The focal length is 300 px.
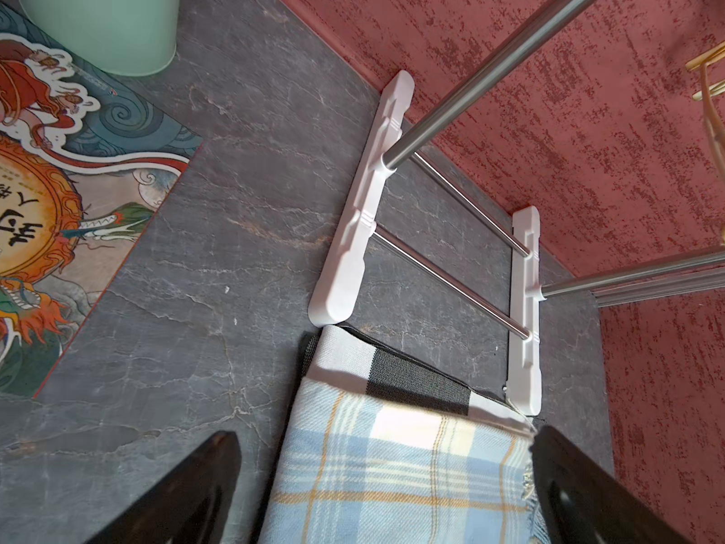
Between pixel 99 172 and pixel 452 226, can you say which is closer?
pixel 99 172

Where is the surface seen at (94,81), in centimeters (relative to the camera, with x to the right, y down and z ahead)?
(-22.3, -15.0, 27.2)

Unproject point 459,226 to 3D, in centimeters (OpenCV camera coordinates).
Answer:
(17.2, -7.5, 52.6)

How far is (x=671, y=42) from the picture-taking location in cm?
35.2

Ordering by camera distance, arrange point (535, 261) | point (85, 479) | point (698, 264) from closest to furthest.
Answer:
point (85, 479) → point (698, 264) → point (535, 261)

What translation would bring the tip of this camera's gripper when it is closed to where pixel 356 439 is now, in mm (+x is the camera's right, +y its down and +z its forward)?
(-11, 105, 207)

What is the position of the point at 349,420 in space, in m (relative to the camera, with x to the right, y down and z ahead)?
(-0.011, 0.135, 0.299)

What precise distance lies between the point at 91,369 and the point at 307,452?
17.1 cm

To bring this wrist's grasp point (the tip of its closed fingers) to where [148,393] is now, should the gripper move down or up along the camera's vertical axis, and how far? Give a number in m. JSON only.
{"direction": "down", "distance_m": 0.038}

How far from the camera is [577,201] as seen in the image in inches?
23.52

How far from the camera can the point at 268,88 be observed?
374 mm

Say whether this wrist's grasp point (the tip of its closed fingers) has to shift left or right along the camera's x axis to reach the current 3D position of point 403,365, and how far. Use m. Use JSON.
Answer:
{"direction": "right", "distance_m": 0.045}

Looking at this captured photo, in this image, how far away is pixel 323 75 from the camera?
429 mm

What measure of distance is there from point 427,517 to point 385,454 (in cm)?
8.2

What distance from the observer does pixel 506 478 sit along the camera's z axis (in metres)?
0.410

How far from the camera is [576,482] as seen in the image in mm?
70

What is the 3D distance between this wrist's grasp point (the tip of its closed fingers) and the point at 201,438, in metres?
0.228

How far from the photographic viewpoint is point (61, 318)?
23.1 cm

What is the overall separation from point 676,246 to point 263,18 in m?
0.896

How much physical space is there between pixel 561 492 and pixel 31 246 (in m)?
0.329

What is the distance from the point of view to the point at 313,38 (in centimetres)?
43.5

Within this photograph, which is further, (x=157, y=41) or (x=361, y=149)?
(x=361, y=149)

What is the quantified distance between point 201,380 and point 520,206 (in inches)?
25.95

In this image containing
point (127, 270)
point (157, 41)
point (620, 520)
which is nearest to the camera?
point (620, 520)

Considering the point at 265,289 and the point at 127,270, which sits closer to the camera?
the point at 127,270

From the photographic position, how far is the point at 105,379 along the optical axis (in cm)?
23.8

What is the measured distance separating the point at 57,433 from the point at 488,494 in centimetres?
43.1
